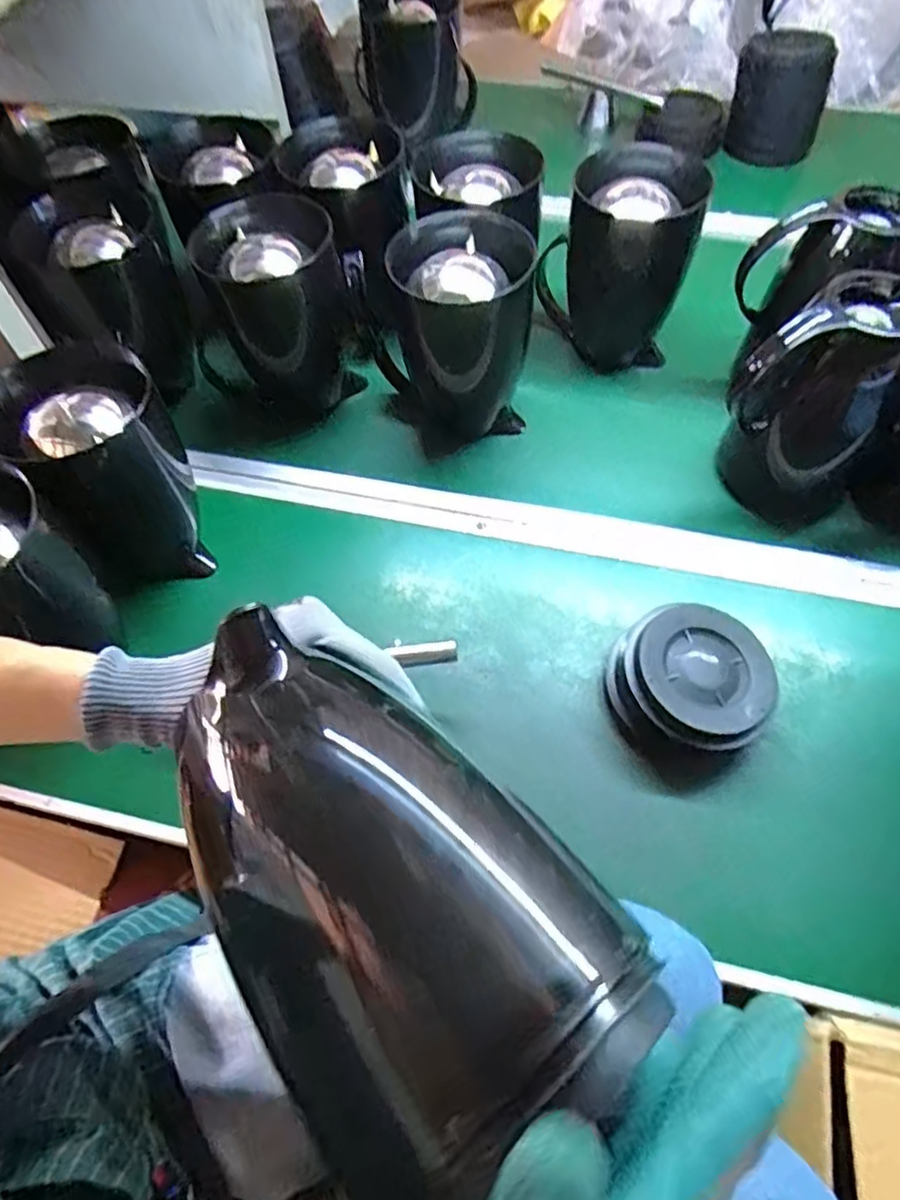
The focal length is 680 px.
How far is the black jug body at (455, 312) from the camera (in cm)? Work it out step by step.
Endpoints: (470, 208), (452, 442)
True size: about 23.2 cm
Apparent size = sqrt((470 - 452)^2 + (442 - 208)^2) = 235 px
Distance from the camera = focal length * true size / apparent size = 680 * 23.2 / 235 = 67.1 cm
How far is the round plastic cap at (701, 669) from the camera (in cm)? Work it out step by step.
Endpoints: (602, 680), (778, 680)
True size: about 14.3 cm
Apparent size = 778 - 602 = 176 px
Distance from the camera = focal length * true size / apparent size = 680 * 14.3 / 176 = 55.2 cm
